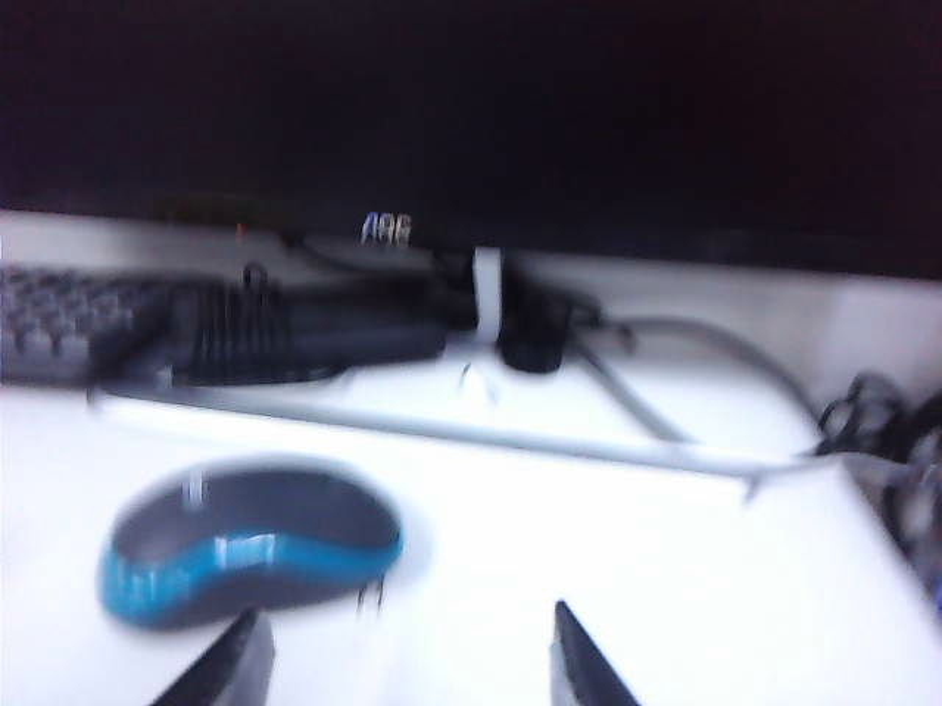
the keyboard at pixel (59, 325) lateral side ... left
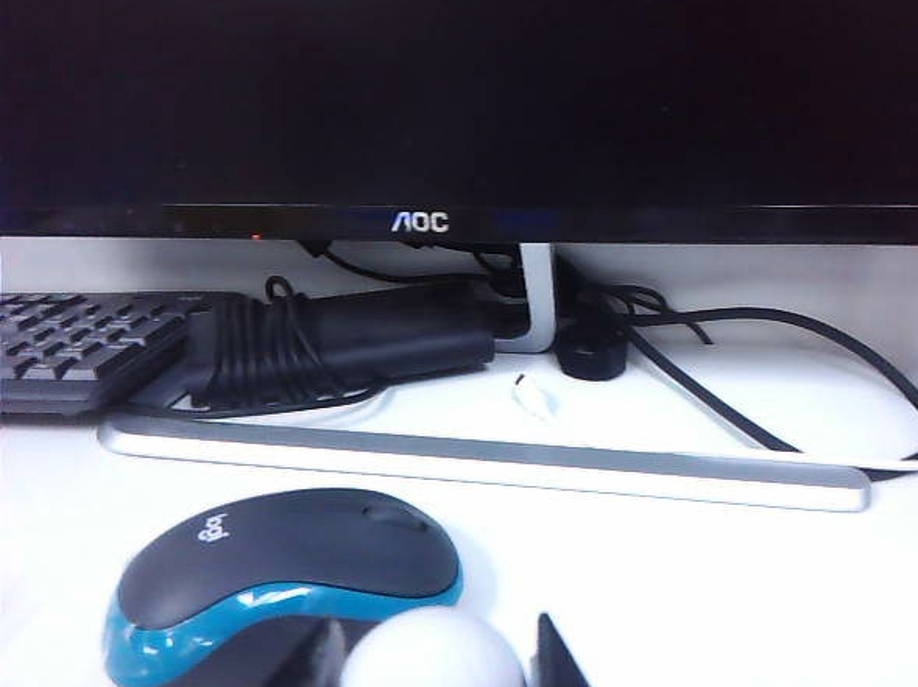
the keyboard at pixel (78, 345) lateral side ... left
